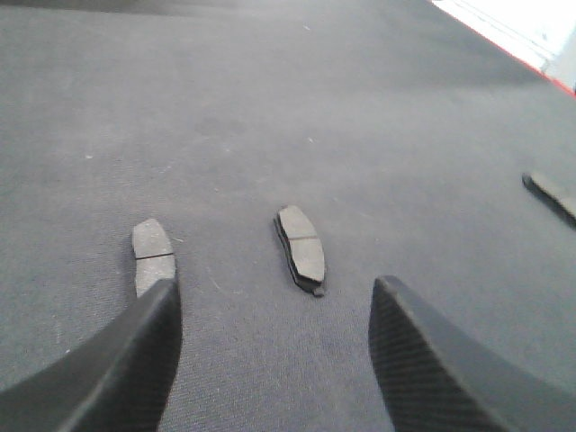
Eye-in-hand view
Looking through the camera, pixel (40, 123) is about 53.0 cm away.
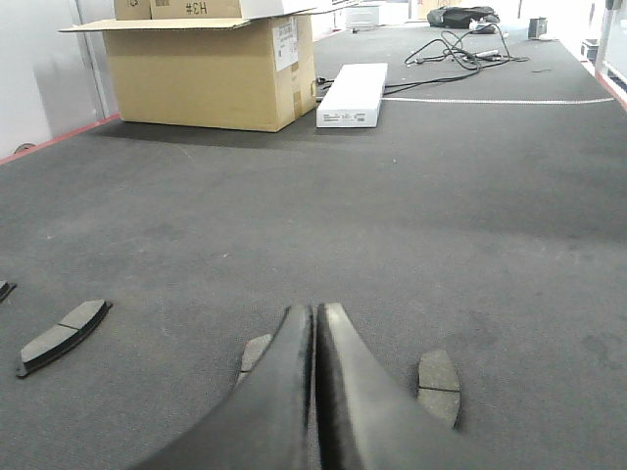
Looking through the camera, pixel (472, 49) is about 209.0 cm away.
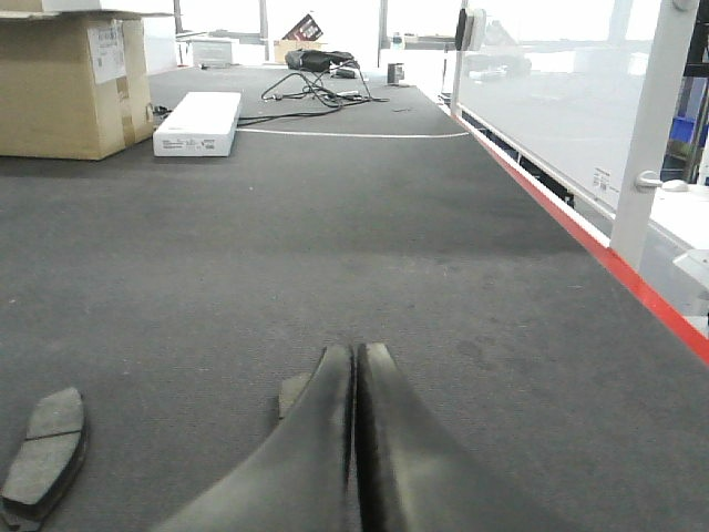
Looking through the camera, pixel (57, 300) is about 52.7 cm away.
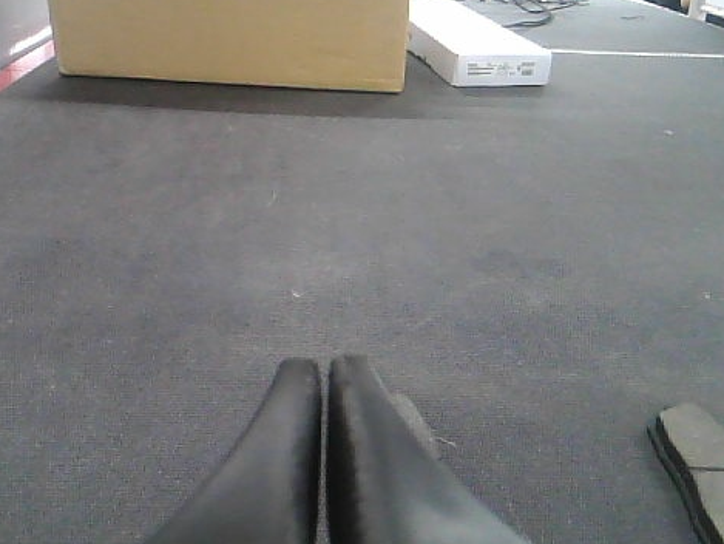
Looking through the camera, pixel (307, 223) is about 60.5 cm away.
